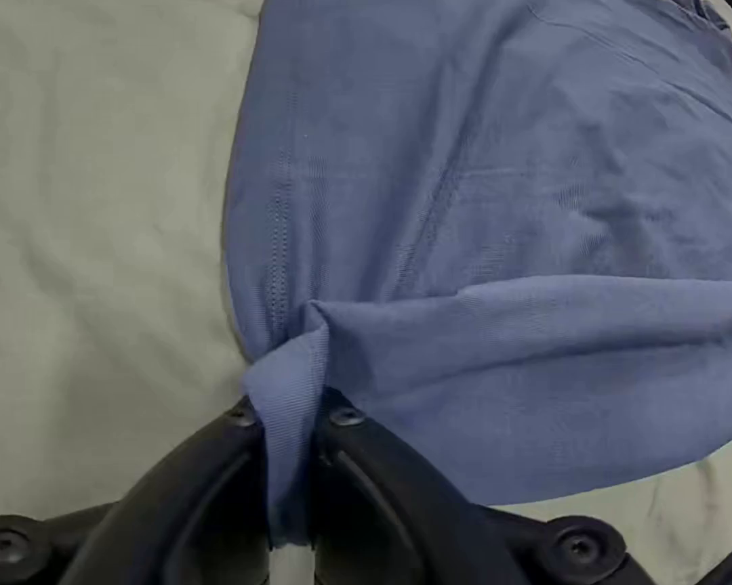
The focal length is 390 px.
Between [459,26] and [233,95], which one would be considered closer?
[233,95]

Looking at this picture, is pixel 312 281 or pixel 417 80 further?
pixel 417 80

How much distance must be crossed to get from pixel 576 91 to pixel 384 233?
0.501ft

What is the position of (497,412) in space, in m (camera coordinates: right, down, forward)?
(0.059, 0.054, 0.163)

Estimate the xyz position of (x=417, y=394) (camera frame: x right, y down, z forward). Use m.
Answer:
(0.022, 0.041, 0.155)

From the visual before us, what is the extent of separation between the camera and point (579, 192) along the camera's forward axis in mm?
169

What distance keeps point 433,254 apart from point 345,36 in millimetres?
115

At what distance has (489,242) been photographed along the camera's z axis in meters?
0.155

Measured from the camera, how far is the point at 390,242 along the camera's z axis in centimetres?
14.2

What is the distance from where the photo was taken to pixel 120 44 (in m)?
0.130

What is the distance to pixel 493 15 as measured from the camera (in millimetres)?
186

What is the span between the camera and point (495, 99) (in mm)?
171

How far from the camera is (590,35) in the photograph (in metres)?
0.205

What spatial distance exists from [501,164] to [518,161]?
1.0cm

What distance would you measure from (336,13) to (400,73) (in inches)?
1.98

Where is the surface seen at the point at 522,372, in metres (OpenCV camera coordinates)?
(0.072, 0.038, 0.169)

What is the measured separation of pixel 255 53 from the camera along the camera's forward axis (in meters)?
0.145

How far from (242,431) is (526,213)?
0.141m

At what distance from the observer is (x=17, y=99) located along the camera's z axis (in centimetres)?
11.2

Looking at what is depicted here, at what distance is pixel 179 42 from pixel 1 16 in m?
0.152
